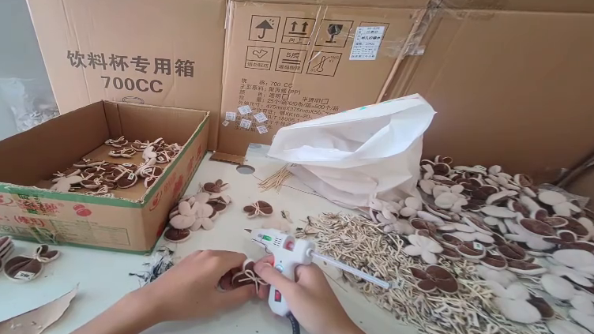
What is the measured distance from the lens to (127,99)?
1.839 ft

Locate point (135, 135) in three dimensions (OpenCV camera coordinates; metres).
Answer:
(-0.461, -0.112, 0.631)

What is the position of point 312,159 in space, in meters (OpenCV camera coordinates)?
(0.030, -0.022, 0.545)

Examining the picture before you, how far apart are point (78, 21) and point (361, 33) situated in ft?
2.040

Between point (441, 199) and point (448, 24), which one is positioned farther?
point (441, 199)

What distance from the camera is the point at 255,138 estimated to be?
0.693m

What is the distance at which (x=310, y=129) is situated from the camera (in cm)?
63.2

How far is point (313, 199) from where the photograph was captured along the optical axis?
0.626 m

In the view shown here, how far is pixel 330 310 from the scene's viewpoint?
348mm

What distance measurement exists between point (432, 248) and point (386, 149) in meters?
0.257

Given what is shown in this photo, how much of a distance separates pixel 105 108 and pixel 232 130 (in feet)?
1.157

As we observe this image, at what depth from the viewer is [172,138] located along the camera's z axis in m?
0.656

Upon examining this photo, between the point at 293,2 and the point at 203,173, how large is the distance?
0.541m

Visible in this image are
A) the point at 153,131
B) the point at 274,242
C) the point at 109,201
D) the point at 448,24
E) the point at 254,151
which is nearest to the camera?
the point at 109,201

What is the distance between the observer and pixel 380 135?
1.477 feet

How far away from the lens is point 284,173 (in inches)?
27.30

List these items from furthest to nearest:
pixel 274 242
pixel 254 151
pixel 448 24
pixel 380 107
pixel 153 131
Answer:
1. pixel 254 151
2. pixel 153 131
3. pixel 448 24
4. pixel 380 107
5. pixel 274 242

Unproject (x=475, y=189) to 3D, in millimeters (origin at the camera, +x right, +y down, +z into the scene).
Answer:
(385, 59, 703)

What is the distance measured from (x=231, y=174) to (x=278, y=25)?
46.6 cm

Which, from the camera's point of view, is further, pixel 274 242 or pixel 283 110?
pixel 283 110

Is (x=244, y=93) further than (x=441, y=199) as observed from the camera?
No

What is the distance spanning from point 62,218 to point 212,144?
0.446m

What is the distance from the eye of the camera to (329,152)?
512mm
